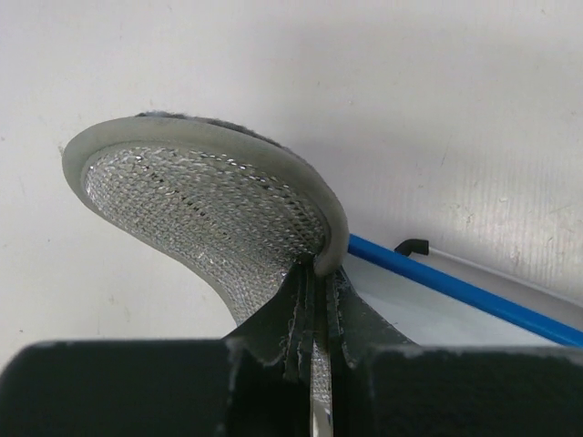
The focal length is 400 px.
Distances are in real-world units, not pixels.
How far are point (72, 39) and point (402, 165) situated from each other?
31.1cm

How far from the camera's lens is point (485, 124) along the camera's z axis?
26.2cm

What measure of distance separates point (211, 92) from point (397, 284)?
0.211m

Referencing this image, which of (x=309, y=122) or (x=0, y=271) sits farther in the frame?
(x=0, y=271)

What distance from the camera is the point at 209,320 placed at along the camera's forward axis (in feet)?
1.119

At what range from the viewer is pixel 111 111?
35.9 centimetres

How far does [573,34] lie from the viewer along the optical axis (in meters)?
0.242

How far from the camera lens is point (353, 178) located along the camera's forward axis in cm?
29.4

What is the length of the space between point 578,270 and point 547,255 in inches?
0.89

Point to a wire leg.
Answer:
[517,278]

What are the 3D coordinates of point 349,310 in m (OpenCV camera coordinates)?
(0.014, 0.022, 0.093)

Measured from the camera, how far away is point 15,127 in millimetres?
395

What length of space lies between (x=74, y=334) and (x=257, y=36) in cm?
31.7

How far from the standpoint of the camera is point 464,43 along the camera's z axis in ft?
0.865

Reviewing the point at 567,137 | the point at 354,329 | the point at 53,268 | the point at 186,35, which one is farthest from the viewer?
the point at 53,268

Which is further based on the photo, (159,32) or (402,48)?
(159,32)

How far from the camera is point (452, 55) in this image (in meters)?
0.267

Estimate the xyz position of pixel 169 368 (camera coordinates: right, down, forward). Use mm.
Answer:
(-10, 12, 32)
